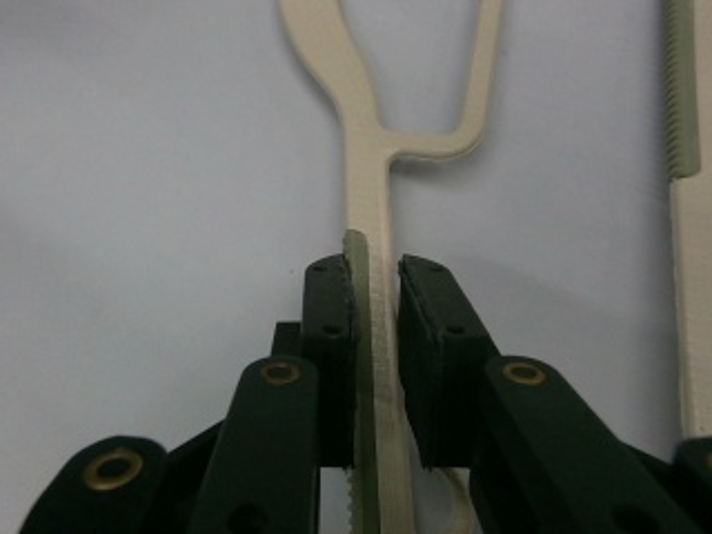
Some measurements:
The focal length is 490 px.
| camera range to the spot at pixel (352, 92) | 11.4cm |
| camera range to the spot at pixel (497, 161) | 10.4cm |
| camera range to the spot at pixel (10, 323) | 12.3cm |
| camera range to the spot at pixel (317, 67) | 11.9cm |
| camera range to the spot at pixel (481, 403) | 7.0cm |
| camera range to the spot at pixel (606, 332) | 9.2cm |
